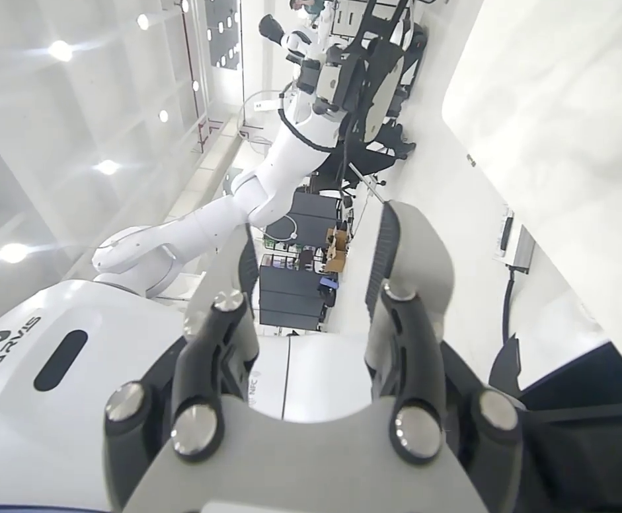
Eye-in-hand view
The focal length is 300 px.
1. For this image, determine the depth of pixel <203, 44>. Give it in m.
approx. 6.365 metres
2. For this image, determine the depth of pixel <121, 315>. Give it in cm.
approx. 41.3 centimetres
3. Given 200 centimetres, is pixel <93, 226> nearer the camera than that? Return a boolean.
false
